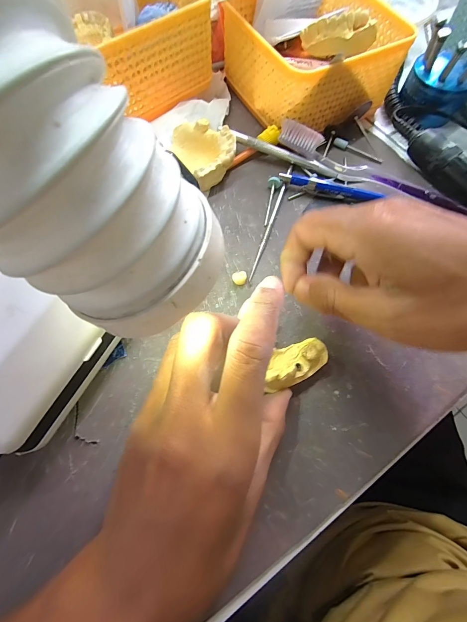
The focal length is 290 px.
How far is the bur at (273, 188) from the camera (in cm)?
24.8
